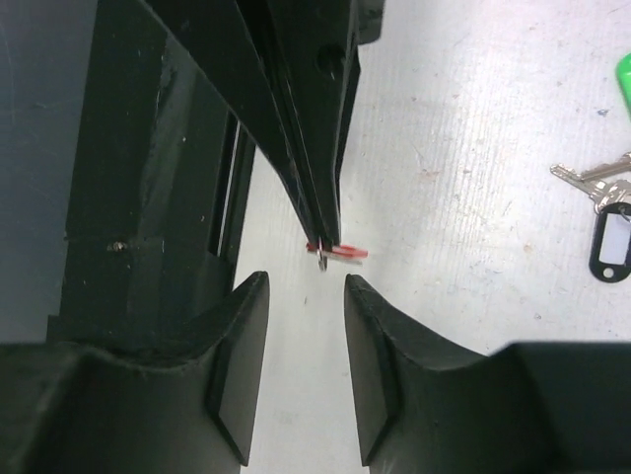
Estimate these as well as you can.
[request] Give the depth of the point at column 15, row 35 relative to the camera.
[A] 7.3 inches
[B] 13.3 inches
[reply] [B] 13.3 inches
[request] Find out if the point at column 405, row 265 is farther than 22 inches from the camera
[A] Yes
[B] No
[reply] [B] No
[request] Please give distance of the point at column 15, row 35 from the point at column 33, row 47. (in inches)
[reply] 0.9 inches
[request] Estimate the distance between the camera and the point at column 581, row 276.
[A] 9.4 inches
[B] 6.0 inches
[reply] [A] 9.4 inches
[request] Guess how far the point at column 33, row 47 is from the lens.
[A] 7.2 inches
[B] 13.1 inches
[reply] [B] 13.1 inches
[request] Can you tell how far the point at column 89, row 97 is from the camera?
[A] 26.9 inches
[B] 12.6 inches
[C] 18.4 inches
[reply] [B] 12.6 inches
[request] I want to know how far the point at column 81, row 15 is from the camera.
[A] 18.9 inches
[B] 12.7 inches
[C] 28.2 inches
[D] 42.0 inches
[reply] [B] 12.7 inches
